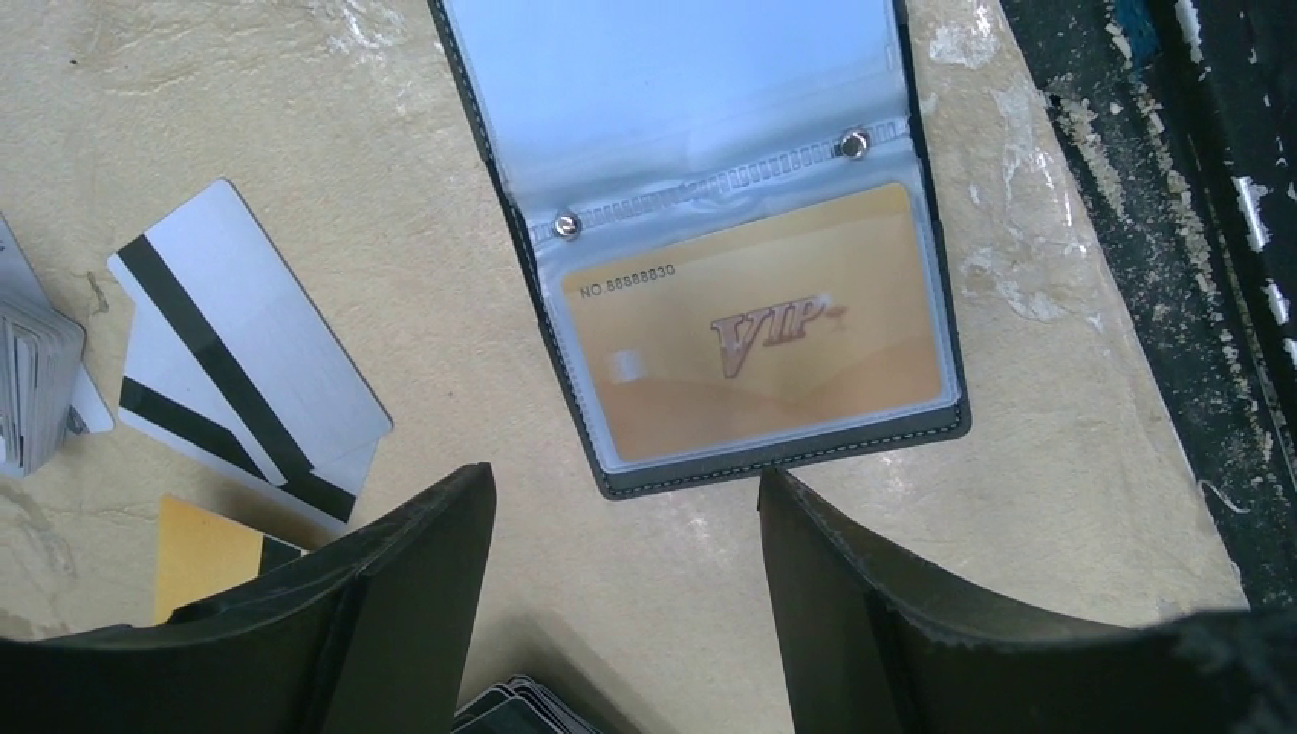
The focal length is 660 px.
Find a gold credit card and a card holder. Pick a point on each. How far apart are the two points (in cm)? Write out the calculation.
Gold credit card: pixel (754, 329), depth ≈ 16.4 cm
Card holder: pixel (699, 129), depth ≈ 15.2 cm
Gap across the image ≈ 4.8 cm
Depth gap = 16.4 − 15.2 = 1.2 cm
Distance = √(gap across the image² + depth gap²) = √(4.8² + 1.2²) = 4.9 cm
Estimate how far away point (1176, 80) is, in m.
0.141
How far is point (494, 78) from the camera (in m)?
0.156
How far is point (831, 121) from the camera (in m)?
0.146
